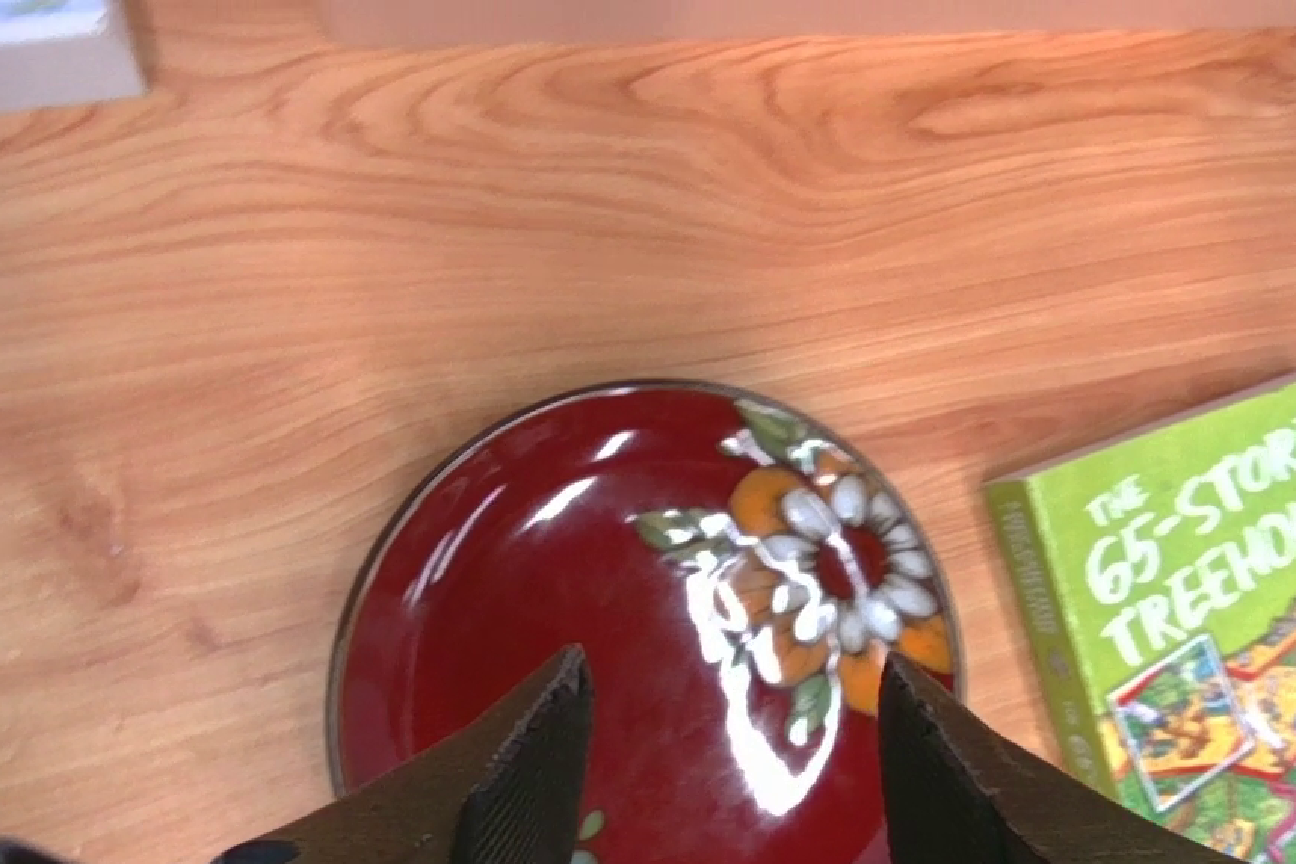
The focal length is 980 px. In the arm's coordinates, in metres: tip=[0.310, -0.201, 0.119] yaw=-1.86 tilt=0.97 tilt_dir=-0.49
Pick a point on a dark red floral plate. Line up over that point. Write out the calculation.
Dark red floral plate: pixel (659, 529)
Spot straight below the gripper: (622, 653)
Offset right in the picture: about 0.008 m
Offset up in the picture: about 0.030 m
Picture right, in the arm's axes = (cos(yaw), sin(yaw)) = (cos(-1.86), sin(-1.86)) = (-0.285, -0.958)
Picture up, in the arm's axes = (-sin(yaw), cos(yaw)) = (0.958, -0.285)
Move = offset right * picture right + offset up * picture up = 0.008 * (-0.285, -0.958) + 0.030 * (0.958, -0.285) = (0.026, -0.016) m
Target = tip + move = (0.310, -0.201) + (0.026, -0.016) = (0.336, -0.217) m
Distance to move = sqrt(0.026^2 + (-0.016)^2) = 0.031 m
Lined up before moving (within 0.02 m)? 0.031 >= 0.02, so no
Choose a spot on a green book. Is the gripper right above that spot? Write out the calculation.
Green book: pixel (1210, 540)
Spot straight below the gripper: (622, 653)
Offset right in the picture: about 0.168 m
Offset up in the picture: about 0.033 m
Picture right, in the arm's axes = (cos(yaw), sin(yaw)) = (cos(-1.86), sin(-1.86)) = (-0.285, -0.958)
Picture up, in the arm's axes = (-sin(yaw), cos(yaw)) = (0.958, -0.285)
Move = offset right * picture right + offset up * picture up = 0.168 * (-0.285, -0.958) + 0.033 * (0.958, -0.285) = (-0.016, -0.170) m
Target = tip + move = (0.310, -0.201) + (-0.016, -0.170) = (0.294, -0.371) m
Distance to move = sqrt((-0.016)^2 + (-0.170)^2) = 0.171 m
Lined up (within 0.02 m)? 0.171 >= 0.02, so no
